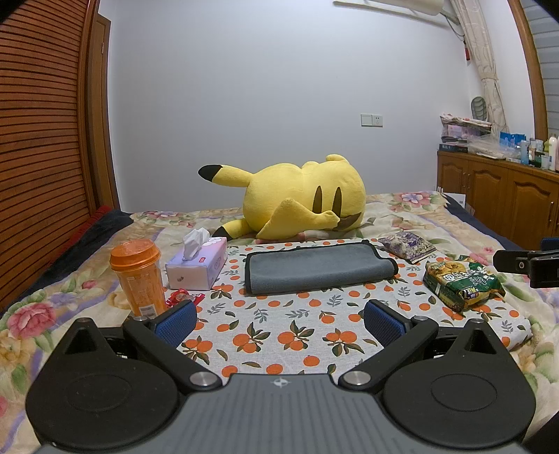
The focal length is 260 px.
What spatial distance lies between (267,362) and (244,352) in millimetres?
39

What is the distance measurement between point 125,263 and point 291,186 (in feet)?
1.72

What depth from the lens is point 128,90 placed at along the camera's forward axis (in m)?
1.46

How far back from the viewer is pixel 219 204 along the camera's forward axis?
71.64 inches

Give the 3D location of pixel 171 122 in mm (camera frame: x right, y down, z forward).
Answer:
(-779, -849, 1583)

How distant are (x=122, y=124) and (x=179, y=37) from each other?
782 millimetres

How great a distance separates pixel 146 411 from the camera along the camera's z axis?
43 mm

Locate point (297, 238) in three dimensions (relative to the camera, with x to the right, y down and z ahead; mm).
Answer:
(44, -12, 751)

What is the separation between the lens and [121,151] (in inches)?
63.94

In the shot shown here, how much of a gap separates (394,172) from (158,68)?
1932mm

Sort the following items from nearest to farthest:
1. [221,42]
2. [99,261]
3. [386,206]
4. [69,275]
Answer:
[69,275] → [99,261] → [386,206] → [221,42]

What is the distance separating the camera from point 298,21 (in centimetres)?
135.8

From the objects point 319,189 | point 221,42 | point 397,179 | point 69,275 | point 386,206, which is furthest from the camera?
point 397,179

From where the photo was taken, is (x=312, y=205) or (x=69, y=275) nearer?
(x=69, y=275)

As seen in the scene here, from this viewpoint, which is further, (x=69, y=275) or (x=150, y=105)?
(x=150, y=105)

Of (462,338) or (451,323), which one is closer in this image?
(462,338)

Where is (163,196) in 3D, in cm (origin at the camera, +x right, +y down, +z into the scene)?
(-88.1, -33.7, 177.6)

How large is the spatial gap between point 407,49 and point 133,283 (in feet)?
7.37

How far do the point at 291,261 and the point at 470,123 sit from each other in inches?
69.14

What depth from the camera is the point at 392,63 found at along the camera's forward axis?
4.841 ft

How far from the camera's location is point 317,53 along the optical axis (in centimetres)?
146.2

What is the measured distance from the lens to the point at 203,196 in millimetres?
1792

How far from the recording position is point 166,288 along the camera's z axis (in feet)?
1.59
